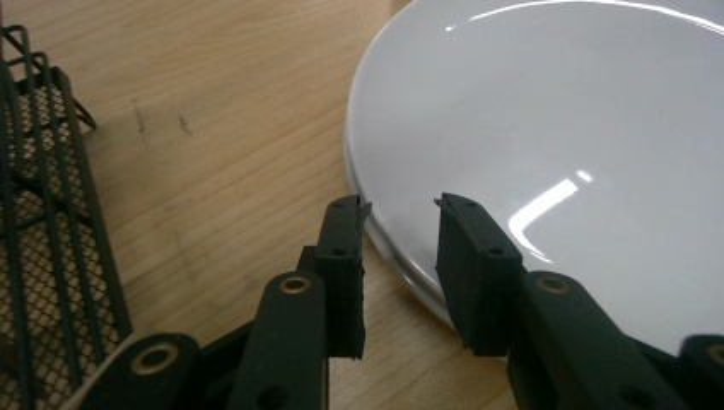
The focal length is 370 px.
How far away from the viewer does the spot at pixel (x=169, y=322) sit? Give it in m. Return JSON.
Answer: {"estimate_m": 0.139}
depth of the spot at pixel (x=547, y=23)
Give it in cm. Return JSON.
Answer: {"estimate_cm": 18.4}
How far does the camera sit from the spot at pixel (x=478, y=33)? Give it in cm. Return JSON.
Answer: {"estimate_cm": 18.3}
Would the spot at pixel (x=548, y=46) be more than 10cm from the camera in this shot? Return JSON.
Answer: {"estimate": true}
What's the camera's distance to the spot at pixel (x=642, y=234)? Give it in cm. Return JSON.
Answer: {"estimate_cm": 11.9}
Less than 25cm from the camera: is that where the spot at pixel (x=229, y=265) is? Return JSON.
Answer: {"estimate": true}
